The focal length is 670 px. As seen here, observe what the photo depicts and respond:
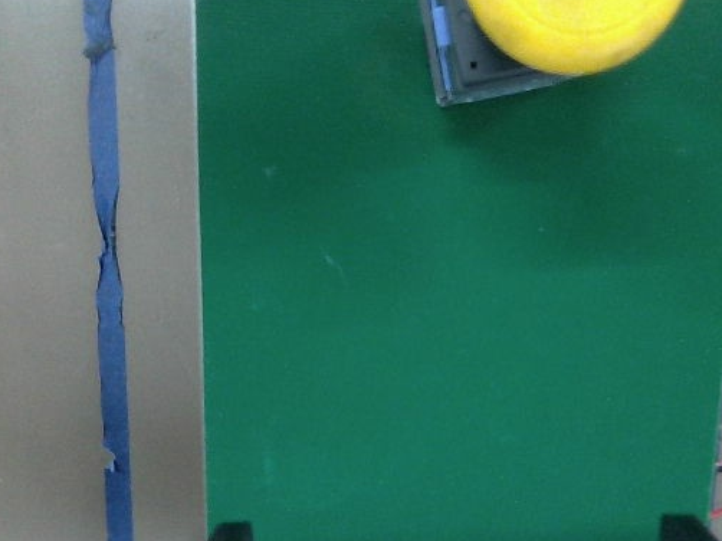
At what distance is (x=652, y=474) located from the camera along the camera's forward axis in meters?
0.19

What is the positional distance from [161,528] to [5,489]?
0.06 meters

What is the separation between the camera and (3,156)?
0.25 m

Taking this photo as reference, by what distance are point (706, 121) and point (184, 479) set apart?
0.726 feet

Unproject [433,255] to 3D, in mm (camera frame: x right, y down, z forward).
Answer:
(20, -4, 182)

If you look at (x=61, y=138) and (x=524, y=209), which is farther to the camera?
(x=61, y=138)

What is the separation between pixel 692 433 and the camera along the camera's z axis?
0.19 meters

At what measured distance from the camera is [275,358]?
184 mm

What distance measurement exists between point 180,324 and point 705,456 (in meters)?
0.18

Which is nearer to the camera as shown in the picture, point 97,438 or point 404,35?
point 404,35

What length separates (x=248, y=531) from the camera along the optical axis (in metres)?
0.14

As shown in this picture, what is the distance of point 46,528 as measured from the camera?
26.7cm

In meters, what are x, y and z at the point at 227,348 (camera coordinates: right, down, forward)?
(-0.036, 0.021, 0.183)

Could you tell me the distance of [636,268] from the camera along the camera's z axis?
182 mm

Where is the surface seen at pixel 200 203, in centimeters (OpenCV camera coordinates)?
(-4.2, -1.7, 17.8)

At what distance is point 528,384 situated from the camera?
0.19 meters

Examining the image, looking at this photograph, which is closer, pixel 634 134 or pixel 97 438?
pixel 634 134

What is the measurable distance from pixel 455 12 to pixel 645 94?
66mm

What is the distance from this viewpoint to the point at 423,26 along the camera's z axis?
17.2cm

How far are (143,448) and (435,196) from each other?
160 mm

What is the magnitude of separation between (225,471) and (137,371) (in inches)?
3.41
